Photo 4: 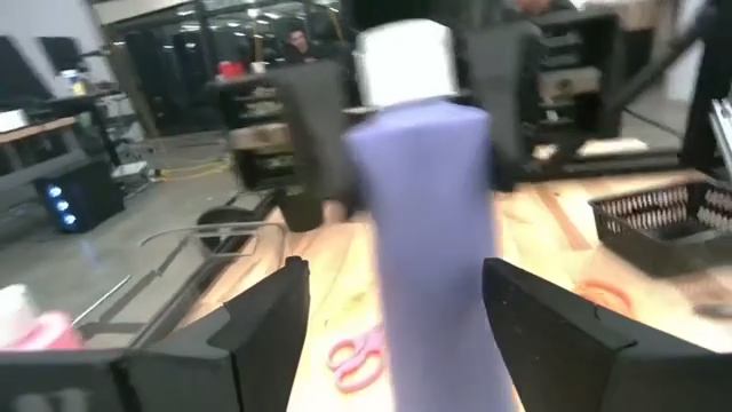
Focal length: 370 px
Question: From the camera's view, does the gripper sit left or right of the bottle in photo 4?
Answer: Right.

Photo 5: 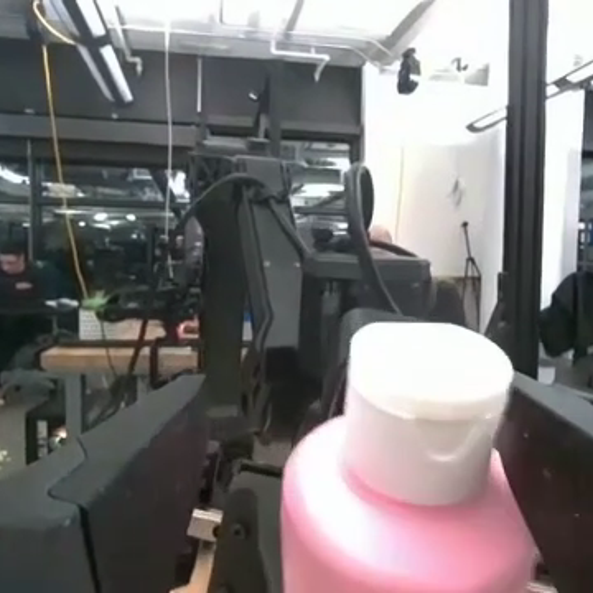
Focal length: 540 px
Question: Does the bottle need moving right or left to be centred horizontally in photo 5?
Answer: Left.

